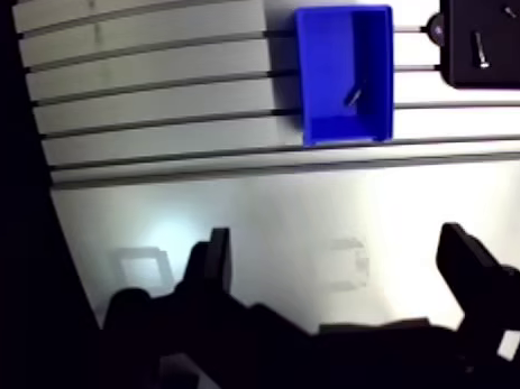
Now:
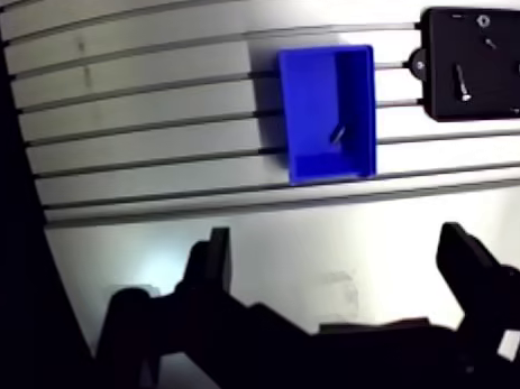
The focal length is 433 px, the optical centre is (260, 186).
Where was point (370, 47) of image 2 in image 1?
[389, 8]
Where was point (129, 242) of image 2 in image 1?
[136, 205]
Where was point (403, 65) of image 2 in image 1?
[421, 29]
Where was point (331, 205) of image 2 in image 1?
[345, 170]
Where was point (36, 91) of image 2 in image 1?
[44, 49]
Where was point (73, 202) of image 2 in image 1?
[80, 163]
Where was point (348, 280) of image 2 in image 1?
[360, 247]
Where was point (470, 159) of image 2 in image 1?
[486, 129]
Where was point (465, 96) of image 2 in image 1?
[483, 65]
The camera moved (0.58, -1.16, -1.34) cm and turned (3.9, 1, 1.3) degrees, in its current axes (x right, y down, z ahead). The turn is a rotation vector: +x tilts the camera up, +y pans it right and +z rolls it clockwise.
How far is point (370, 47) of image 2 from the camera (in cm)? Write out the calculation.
Same point in image 1: (389, 8)
Lens distortion: too large to triangulate
Depth ≈ 43.7 cm
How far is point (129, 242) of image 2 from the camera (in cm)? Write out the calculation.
Same point in image 1: (136, 205)
Lens distortion: small
With the camera's turn undone = (136, 205) rotated by (-3.9, -1, -1.3) degrees = (128, 238)
Parallax in y = 238 − 242 = -4 px, too small to triangulate
Depth ≈ 59.8 cm
